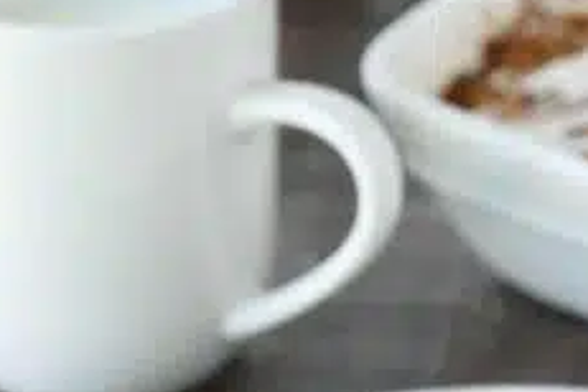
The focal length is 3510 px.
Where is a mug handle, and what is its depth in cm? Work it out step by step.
Pixel: (367, 184)
Edge pixels: (304, 311), (337, 90)
Apparent size = √((337 - 304)² + (311 - 90)²) = 223 px
Physical size ≈ 5.7 cm
Depth = focal length × physical size / apparent size = 3510 × 5.7 / 223 = 89.7 cm
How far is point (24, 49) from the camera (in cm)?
83.9
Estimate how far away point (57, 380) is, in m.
0.895
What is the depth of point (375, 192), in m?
0.890
